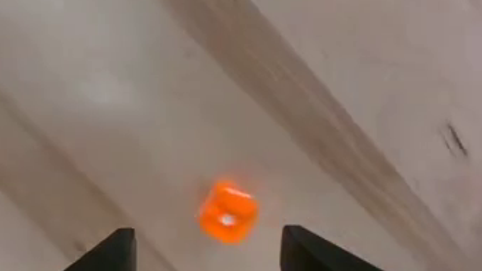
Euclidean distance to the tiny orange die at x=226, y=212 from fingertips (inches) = 1.6
